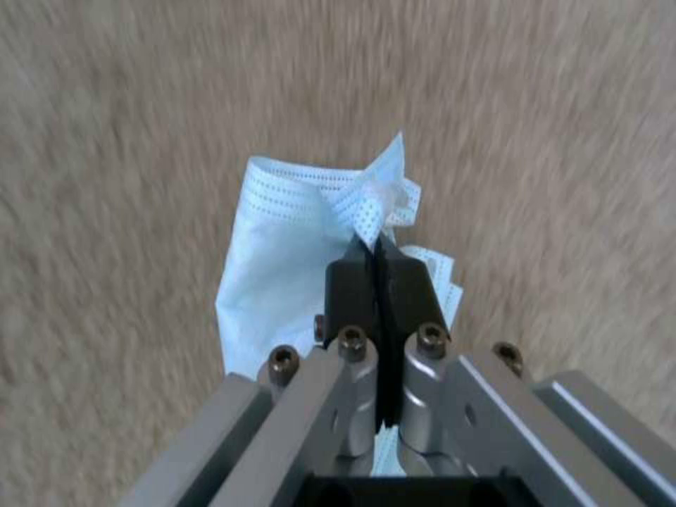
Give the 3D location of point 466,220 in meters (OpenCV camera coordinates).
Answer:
(0.050, -0.009, 0.133)

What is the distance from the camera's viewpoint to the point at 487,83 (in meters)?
0.134

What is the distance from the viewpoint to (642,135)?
0.154m

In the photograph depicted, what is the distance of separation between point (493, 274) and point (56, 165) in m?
0.152

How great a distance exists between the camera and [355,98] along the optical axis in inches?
4.86

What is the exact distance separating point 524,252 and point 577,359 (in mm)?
45

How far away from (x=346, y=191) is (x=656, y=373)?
16.1 centimetres

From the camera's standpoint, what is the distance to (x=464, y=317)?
134 millimetres

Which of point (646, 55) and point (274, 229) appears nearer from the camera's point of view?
point (274, 229)

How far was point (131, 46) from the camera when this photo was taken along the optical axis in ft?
0.340

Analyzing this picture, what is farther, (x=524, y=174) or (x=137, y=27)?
(x=524, y=174)

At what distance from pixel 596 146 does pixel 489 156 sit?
0.180 feet

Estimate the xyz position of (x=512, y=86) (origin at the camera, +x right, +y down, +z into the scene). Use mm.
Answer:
(70, -50, 136)

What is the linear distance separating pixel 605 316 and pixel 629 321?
0.015 m

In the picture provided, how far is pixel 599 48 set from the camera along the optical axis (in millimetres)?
147

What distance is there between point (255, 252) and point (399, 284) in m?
0.052

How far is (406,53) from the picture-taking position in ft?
0.412

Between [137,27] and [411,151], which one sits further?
[411,151]

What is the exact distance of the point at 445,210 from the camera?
5.19 inches

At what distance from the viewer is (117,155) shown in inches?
4.07

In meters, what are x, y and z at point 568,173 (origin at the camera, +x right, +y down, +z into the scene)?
(0.098, -0.025, 0.144)
